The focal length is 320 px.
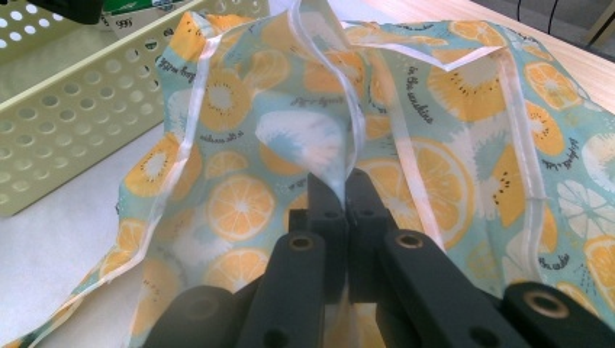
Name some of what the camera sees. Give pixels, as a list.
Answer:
- bag (240, 202)

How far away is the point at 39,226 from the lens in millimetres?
236

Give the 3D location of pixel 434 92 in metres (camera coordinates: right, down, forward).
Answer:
(0.068, -0.044, 0.167)

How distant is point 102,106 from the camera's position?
227mm

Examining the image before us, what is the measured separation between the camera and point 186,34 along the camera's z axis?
0.565ft

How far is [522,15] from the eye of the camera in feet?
3.878

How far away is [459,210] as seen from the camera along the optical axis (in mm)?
166

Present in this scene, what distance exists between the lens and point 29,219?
0.788 feet

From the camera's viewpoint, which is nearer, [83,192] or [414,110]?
[414,110]

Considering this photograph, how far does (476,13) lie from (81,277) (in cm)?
43.1

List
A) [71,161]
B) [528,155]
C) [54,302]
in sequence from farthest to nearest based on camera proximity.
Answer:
1. [71,161]
2. [54,302]
3. [528,155]

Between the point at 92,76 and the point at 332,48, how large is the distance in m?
0.166

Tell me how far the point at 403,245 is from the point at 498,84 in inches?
4.98

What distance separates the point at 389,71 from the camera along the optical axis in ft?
0.542

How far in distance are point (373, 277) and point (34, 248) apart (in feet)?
0.861

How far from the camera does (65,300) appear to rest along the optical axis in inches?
7.94

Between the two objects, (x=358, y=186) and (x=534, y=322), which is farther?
(x=358, y=186)

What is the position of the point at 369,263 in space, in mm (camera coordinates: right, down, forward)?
(16, 23, 81)
